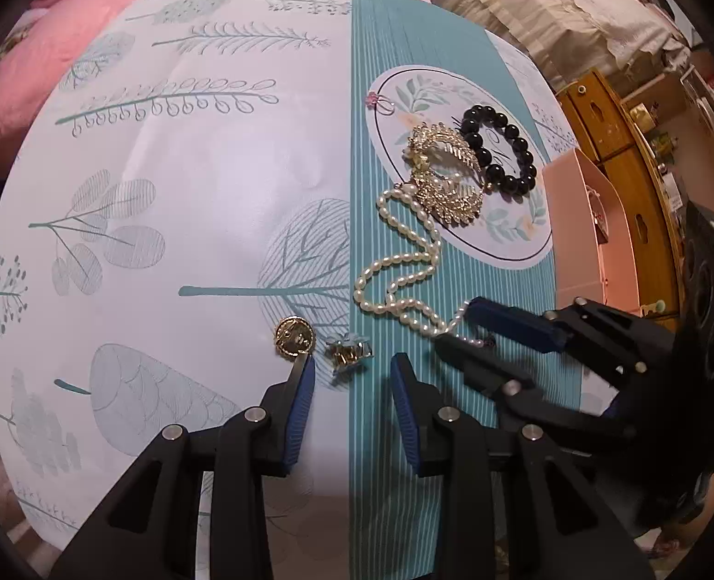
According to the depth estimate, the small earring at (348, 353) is 5 inches from the camera.
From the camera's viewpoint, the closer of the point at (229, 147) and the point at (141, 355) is the point at (141, 355).
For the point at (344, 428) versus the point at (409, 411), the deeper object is the point at (344, 428).
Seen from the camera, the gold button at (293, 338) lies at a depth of 5 inches.
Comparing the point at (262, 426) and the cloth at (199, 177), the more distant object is the cloth at (199, 177).
